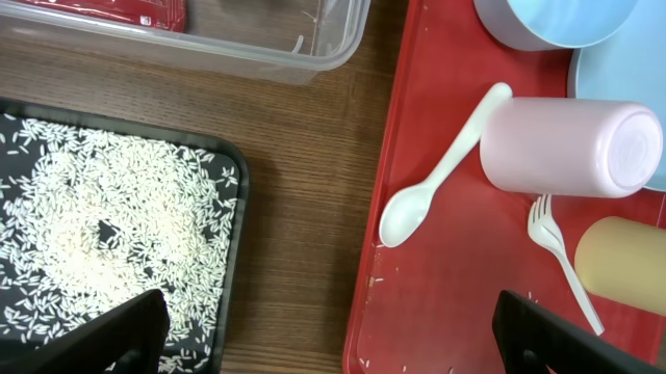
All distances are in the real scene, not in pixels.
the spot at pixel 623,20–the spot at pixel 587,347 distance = 275 millimeters
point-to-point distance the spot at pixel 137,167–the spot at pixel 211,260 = 82 millimeters
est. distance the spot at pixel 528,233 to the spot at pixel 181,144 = 289 millimeters
